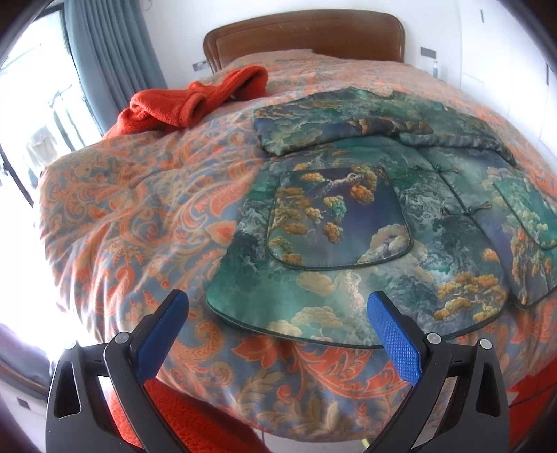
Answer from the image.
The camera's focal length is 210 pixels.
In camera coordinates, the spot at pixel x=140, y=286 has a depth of 18 cm.
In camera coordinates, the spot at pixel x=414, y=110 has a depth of 32 cm.
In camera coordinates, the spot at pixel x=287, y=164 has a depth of 27 cm.
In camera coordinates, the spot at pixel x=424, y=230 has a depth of 16 cm.
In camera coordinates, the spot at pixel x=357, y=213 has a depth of 19 cm.
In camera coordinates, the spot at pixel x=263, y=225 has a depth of 20 cm.
